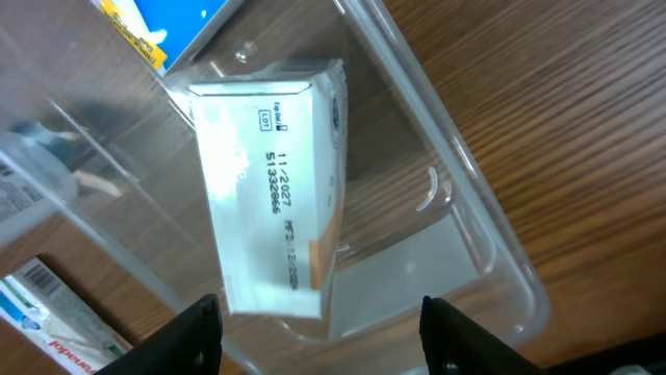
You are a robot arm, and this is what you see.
Estimate the left/right move needed to align the gripper with the container at (429, 243). [centimeters] Digits only. Positive means left.
Answer:
-6.1
How far should I advance the hand so its fingertips are level with the container at (429, 243)? [centimeters] Digits only.
Answer:
10.3
